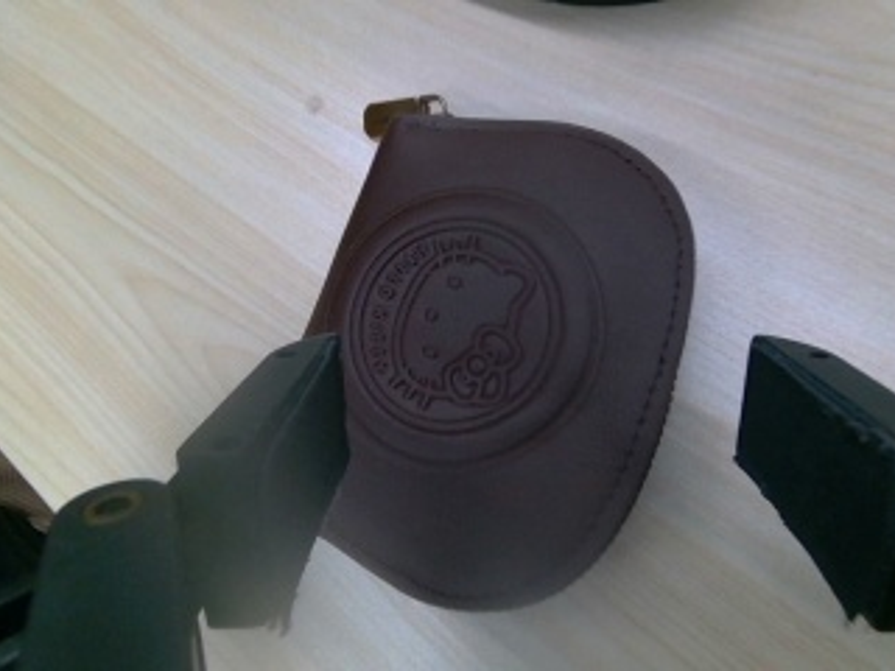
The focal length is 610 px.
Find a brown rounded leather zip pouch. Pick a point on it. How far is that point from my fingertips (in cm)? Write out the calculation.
Where the fingertips would meet: pixel (536, 370), depth ≈ 11.2 cm
Brown rounded leather zip pouch: pixel (504, 303), depth ≈ 13.1 cm
Ahead = object depth - fingertip depth = 13.1 - 11.2 = 1.9 cm
Right of the fingertips ≈ -0.5 cm
Down from the fingertips ≈ -1.3 cm
Straight-line distance = √(ahead² + right² + down²) = √(1.9² + (-0.5)² + (-1.3)²) = 2.4 cm
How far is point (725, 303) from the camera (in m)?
0.144
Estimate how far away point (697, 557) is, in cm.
13.7
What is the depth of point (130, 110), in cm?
20.7
